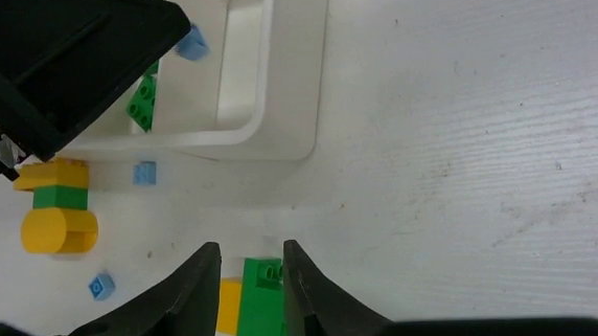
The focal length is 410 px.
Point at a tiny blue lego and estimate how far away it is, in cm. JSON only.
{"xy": [192, 47], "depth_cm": 21.1}
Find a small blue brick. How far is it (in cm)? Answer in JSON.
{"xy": [101, 287], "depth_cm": 33.6}
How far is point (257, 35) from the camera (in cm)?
29.4
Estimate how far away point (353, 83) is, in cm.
26.0
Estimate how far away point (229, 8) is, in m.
0.305
